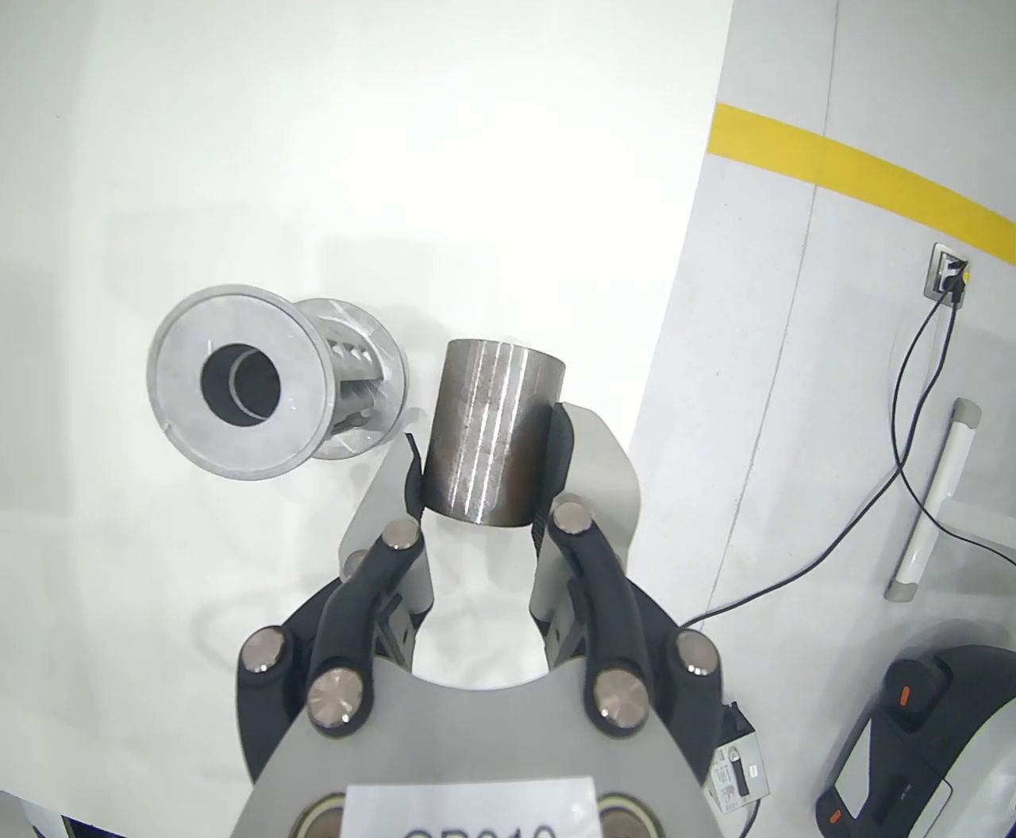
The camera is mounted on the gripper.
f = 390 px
- Suppose the image is mirrored so that its left and right trade places. Is the grey round fitting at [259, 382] then on the right or left side?
= right
- If the grey metal cylinder at [498, 394] were shoved straight toward the grey round fitting, which way would it slide in the camera's view, left or right?
= left
